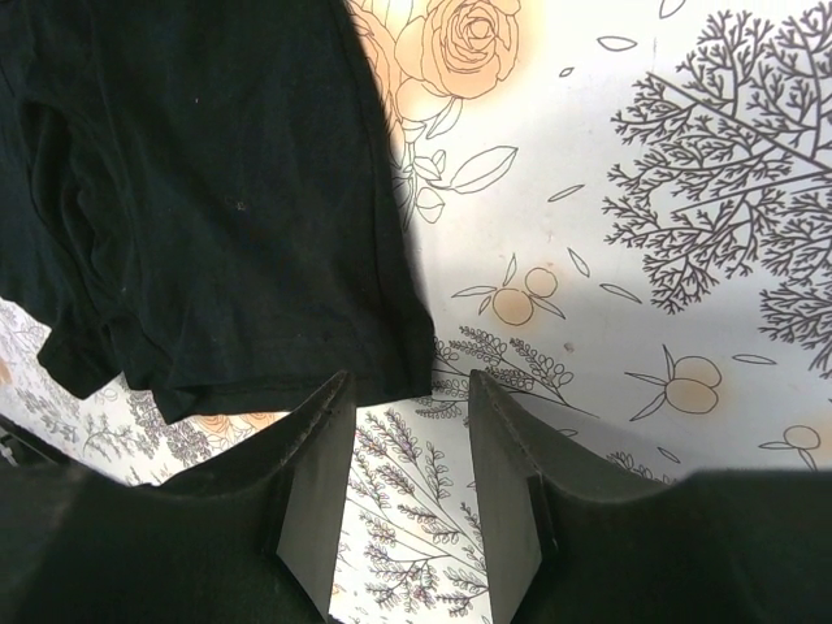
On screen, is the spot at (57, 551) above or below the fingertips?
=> below
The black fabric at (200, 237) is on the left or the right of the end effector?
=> left
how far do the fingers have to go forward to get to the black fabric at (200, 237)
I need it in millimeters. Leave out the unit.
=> 69
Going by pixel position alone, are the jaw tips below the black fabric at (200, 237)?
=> yes
